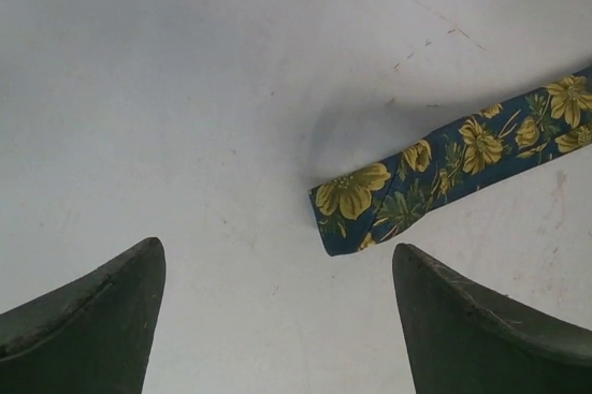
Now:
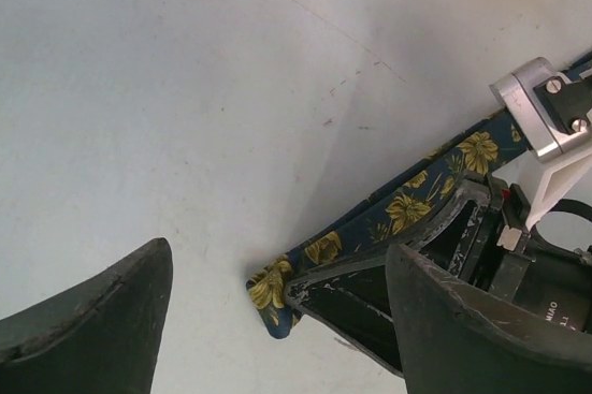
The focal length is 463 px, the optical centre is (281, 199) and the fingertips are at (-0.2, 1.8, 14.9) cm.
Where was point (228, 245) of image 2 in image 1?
[277, 237]
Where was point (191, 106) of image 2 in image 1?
[238, 92]
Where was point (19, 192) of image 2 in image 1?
[70, 186]
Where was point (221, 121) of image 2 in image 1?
[270, 106]
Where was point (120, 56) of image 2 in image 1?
[164, 43]
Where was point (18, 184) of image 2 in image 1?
[68, 178]
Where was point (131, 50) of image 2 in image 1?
[175, 37]
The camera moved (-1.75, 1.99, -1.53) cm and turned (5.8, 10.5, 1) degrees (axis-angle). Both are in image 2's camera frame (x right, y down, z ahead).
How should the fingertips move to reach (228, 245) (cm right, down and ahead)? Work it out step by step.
In image 1: (277, 237)
Lens distortion: small
Corrected for the turn = (277, 237) rotated by (-5.8, -10.5, -1) degrees = (191, 287)
Disparity in y = 287 − 245 = 42 px
Pixels from centre = 287 − 199 = 88 px
Depth = (focal length × move down − pixels from centre × move ahead) ÷ disparity = (463 × 1.99 − 88 × (-1.53)) ÷ 42 = (921.37 − (-134.64)) ÷ 42 = 1056.01 ÷ 42 = 25.1 cm
Right of the camera = (x − centre x) × depth ÷ focal length = (228 − 281) × 25.1 ÷ 463 = -2.9 cm
Down from the camera = (y − centre y) × depth ÷ focal length = (245 − 199) × 25.1 ÷ 463 = 2.5 cm
Offset = (right, down, depth) − fingertips = (-2.9, 2.5, 25.1) − (-0.2, 1.8, 14.9) = (-2.7, 0.7, 10.2) cm
Between the fingers? no
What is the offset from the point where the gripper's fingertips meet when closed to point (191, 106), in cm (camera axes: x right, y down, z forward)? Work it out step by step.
In image 1: (238, 92)
Lens distortion: small
Corrected for the turn = (238, 92) rotated by (-5.8, -10.5, -1) degrees = (150, 139)
Disparity in x = 150 − 191 = -41 px
Pixels from centre = 150 − 281 = -131 px
Depth = (focal length × move right − pixels from centre × move ahead) ÷ disparity = (463 × (-1.75) − (-131) × (-1.53)) ÷ (-41) = (-810.25 − 200.43) ÷ (-41) = -1010.68 ÷ (-41) = 24.7 cm
Right of the camera = (x − centre x) × depth ÷ focal length = (191 − 281) × 24.7 ÷ 463 = -4.8 cm
Down from the camera = (y − centre y) × depth ÷ focal length = (106 − 199) × 24.7 ÷ 463 = -5.0 cm
Offset = (right, down, depth) − fingertips = (-4.8, -5.0, 24.7) − (-0.2, 1.8, 14.9) = (-4.6, -6.8, 9.8) cm
Between the fingers? no
